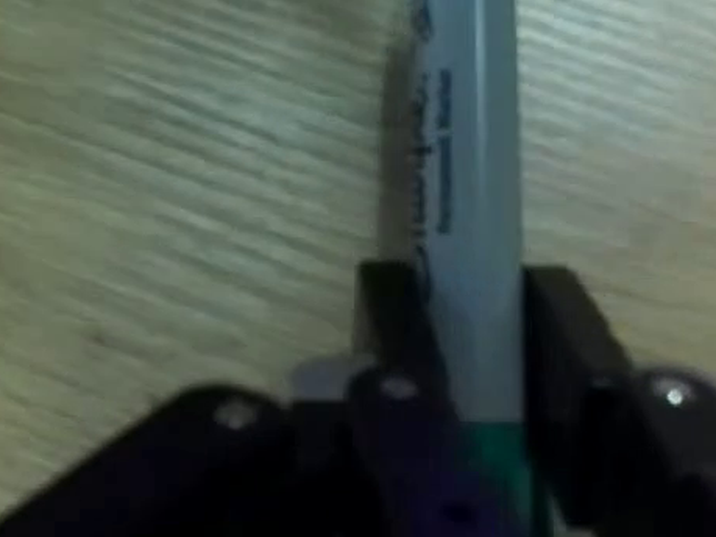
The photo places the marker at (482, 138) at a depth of 16.3 cm.
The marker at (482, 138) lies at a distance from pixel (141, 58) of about 7.6 cm.
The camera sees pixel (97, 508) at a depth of 10.2 cm.
